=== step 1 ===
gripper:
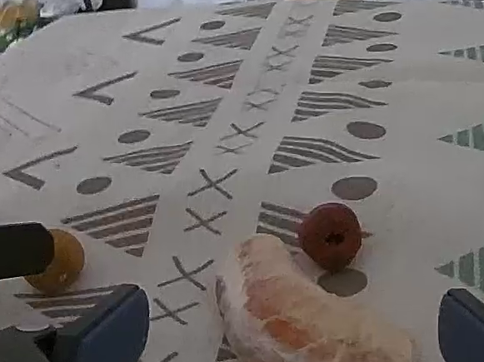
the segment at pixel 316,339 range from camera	19.0 cm
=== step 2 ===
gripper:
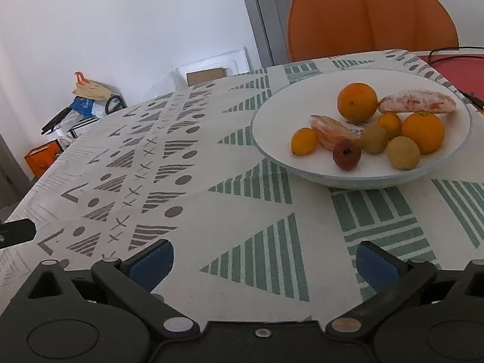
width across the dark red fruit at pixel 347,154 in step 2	2.5 cm
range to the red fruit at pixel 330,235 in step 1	23.1 cm
